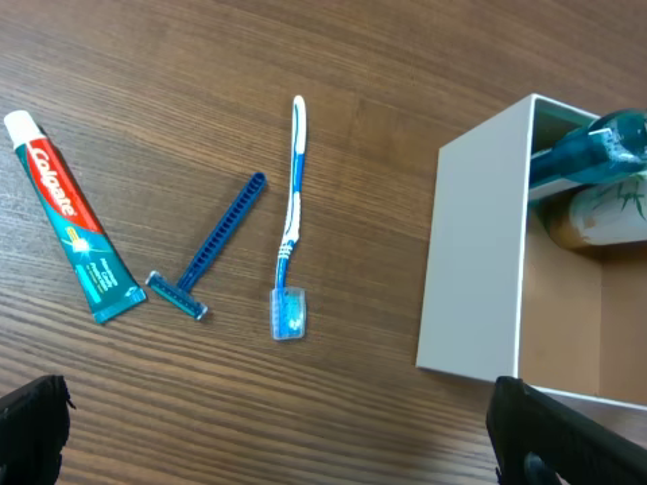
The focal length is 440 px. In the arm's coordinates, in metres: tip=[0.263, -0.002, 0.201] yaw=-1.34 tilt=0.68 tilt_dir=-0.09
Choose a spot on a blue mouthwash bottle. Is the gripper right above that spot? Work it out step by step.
Blue mouthwash bottle: pixel (632, 139)
Going straight down, the gripper lands at: (201, 347)
Gap right in the image ≈ 0.224 m
Gap up in the image ≈ 0.119 m
Image right, in the arm's axes = (cos(yaw), sin(yaw)) = (cos(-1.34), sin(-1.34)) = (0.229, -0.973)
Image up, in the arm's axes = (-sin(yaw), cos(yaw)) = (0.973, 0.229)
Move = gap right × image right + gap up × image up = 0.224 × (0.229, -0.973) + 0.119 × (0.973, 0.229) = (0.167, -0.191) m
Target = tip + move = (0.263, -0.002) + (0.167, -0.191) = (0.430, -0.193) m
Length of the move = √(0.167² + (-0.191)²) = 0.254 m
Lined up (within 0.02 m)? 0.254 ≥ 0.02, so no
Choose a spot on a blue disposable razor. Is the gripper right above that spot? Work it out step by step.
Blue disposable razor: pixel (177, 294)
Going straight down, the gripper lands at: (201, 347)
Gap right in the image ≈ -0.018 m
Gap up in the image ≈ 0.035 m
Image right, in the arm's axes = (cos(yaw), sin(yaw)) = (cos(-1.34), sin(-1.34)) = (0.229, -0.973)
Image up, in the arm's axes = (-sin(yaw), cos(yaw)) = (0.973, 0.229)
Move = gap right × image right + gap up × image up = -0.018 × (0.229, -0.973) + 0.035 × (0.973, 0.229) = (0.030, 0.026) m
Target = tip + move = (0.263, -0.002) + (0.030, 0.026) = (0.293, 0.024) m
Length of the move = √(0.030² + 0.026²) = 0.040 m
Lined up (within 0.02 m)? 0.040 ≥ 0.02, so no
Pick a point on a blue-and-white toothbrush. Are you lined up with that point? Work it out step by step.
Blue-and-white toothbrush: pixel (287, 297)
Going straight down, the gripper lands at: (201, 347)
Gap right in the image ≈ 0.060 m
Gap up in the image ≈ 0.035 m
Image right, in the arm's axes = (cos(yaw), sin(yaw)) = (cos(-1.34), sin(-1.34)) = (0.229, -0.973)
Image up, in the arm's axes = (-sin(yaw), cos(yaw)) = (0.973, 0.229)
Move = gap right × image right + gap up × image up = 0.060 × (0.229, -0.973) + 0.035 × (0.973, 0.229) = (0.048, -0.050) m
Target = tip + move = (0.263, -0.002) + (0.048, -0.050) = (0.311, -0.052) m
Length of the move = √(0.048² + (-0.050)²) = 0.069 m
Lined up (within 0.02 m)? 0.069 ≥ 0.02, so no
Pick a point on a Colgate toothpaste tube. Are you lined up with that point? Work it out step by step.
Colgate toothpaste tube: pixel (113, 291)
Going straight down, the gripper lands at: (201, 347)
Gap right in the image ≈ -0.058 m
Gap up in the image ≈ 0.035 m
Image right, in the arm's axes = (cos(yaw), sin(yaw)) = (cos(-1.34), sin(-1.34)) = (0.229, -0.973)
Image up, in the arm's axes = (-sin(yaw), cos(yaw)) = (0.973, 0.229)
Move = gap right × image right + gap up × image up = -0.058 × (0.229, -0.973) + 0.035 × (0.973, 0.229) = (0.021, 0.064) m
Target = tip + move = (0.263, -0.002) + (0.021, 0.064) = (0.284, 0.062) m
Length of the move = √(0.021² + 0.064²) = 0.067 m
Lined up (within 0.02 m)? 0.067 ≥ 0.02, so no
